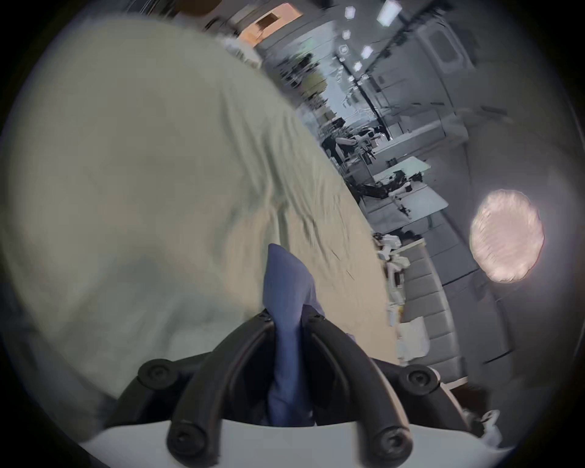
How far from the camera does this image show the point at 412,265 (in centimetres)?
114.6

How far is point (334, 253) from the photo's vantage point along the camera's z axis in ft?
1.350

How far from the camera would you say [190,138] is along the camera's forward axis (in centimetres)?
17.2

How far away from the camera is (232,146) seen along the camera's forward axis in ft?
0.782

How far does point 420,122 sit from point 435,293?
7500mm

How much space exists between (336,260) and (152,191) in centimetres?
38.2

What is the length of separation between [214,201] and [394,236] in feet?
3.954

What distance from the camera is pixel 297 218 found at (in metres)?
0.321

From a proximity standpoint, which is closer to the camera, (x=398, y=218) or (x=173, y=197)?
(x=173, y=197)

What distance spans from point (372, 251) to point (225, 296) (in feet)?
2.997

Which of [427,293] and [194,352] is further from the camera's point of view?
[427,293]

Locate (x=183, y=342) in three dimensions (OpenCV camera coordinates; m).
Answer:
(-0.087, 0.085, 0.101)

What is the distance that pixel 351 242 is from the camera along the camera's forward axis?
0.587m

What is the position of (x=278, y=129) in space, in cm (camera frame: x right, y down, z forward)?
(-4.1, -30.2, 43.4)

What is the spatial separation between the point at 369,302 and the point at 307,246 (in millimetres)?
376

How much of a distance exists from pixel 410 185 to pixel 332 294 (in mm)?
2794

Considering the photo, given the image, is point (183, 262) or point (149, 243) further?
point (183, 262)

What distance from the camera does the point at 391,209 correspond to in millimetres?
3223

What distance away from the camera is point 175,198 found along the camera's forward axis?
0.457 feet

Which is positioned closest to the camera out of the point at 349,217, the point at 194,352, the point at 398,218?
the point at 194,352

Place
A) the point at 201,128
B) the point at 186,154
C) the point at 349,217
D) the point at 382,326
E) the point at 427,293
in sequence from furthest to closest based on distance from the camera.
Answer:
1. the point at 427,293
2. the point at 349,217
3. the point at 382,326
4. the point at 201,128
5. the point at 186,154

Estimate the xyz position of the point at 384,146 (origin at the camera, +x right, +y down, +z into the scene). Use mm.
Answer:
(3260, -3140, 5045)

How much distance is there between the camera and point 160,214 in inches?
4.82
